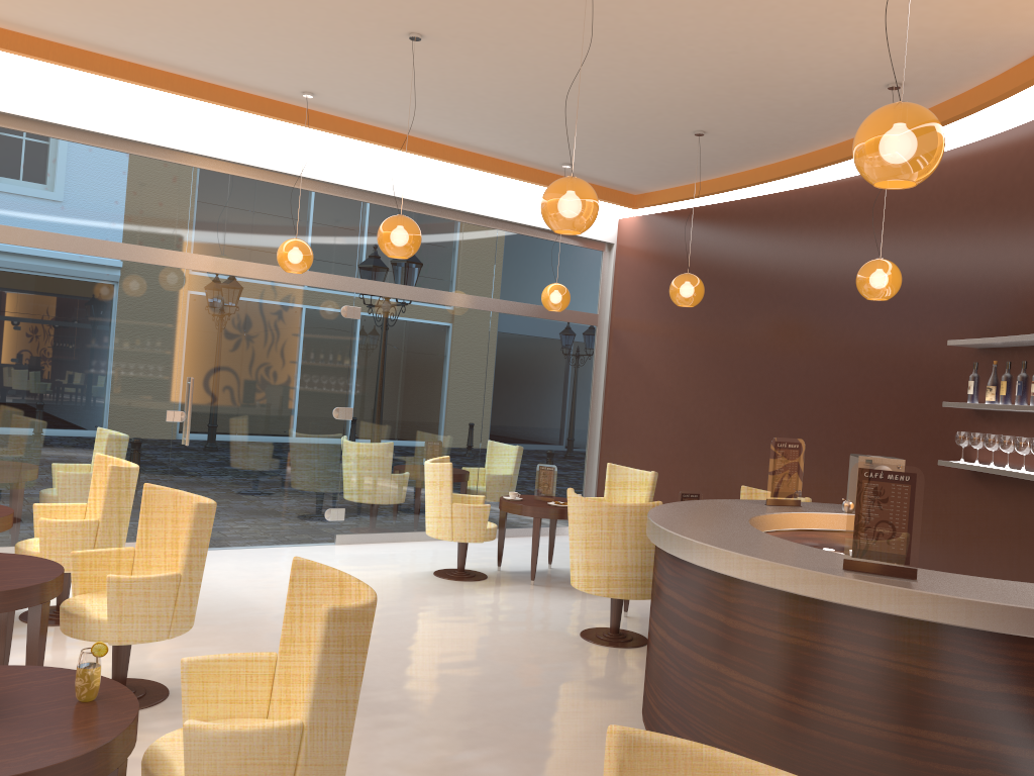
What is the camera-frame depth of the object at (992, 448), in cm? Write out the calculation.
Edges: (991, 433), (991, 466)
Actual size across the view: about 22.7 cm
Size in the image = 466 - 433 = 33 px
Focal length: about 900 px
Distance = focal length * actual size / size in the image = 900 * 22.7 / 33 = 619.1 cm
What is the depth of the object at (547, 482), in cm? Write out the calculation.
Edges: (547, 463), (544, 497)
Actual size across the view: about 30.4 cm
Size in the image = sqrt((547 - 544)^2 + (497 - 463)^2) = 34 px
Distance = focal length * actual size / size in the image = 900 * 30.4 / 34 = 804.7 cm
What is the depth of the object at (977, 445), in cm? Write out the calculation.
Edges: (979, 432), (975, 464)
Actual size across the view: about 22.7 cm
Size in the image = sqrt((979 - 975)^2 + (464 - 432)^2) = 32 px
Distance = focal length * actual size / size in the image = 900 * 22.7 / 32 = 638.4 cm
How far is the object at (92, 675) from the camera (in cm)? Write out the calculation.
Edges: (96, 642), (83, 702)
Actual size across the view: about 17.8 cm
Size in the image = sqrt((96 - 83)^2 + (702 - 642)^2) = 61 px
Distance = focal length * actual size / size in the image = 900 * 17.8 / 61 = 262.6 cm
